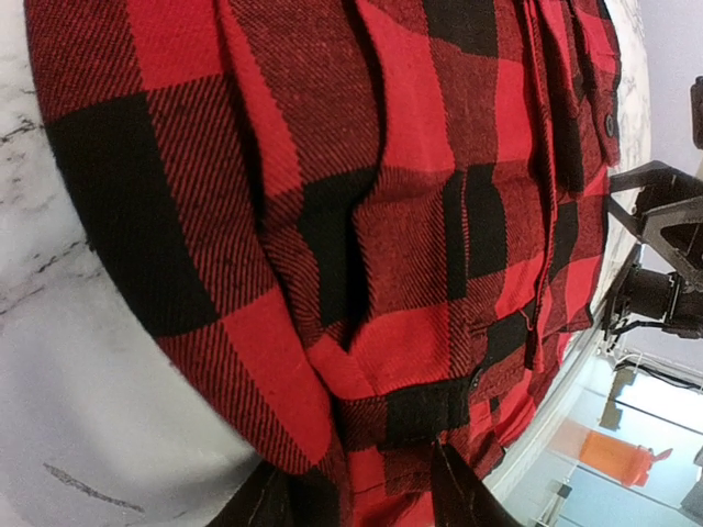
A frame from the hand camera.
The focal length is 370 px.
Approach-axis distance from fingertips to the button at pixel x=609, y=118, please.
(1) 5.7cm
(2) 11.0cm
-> (2) 11.0cm
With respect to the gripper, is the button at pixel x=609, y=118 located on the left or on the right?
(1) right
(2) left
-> (1) right
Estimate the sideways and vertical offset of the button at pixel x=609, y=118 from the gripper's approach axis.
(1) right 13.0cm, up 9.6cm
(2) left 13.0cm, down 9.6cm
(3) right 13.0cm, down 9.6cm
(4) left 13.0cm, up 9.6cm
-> (1) right 13.0cm, up 9.6cm
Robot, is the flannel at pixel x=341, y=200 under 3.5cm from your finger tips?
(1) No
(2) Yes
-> (1) No
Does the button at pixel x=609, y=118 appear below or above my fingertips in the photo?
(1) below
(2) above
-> (2) above
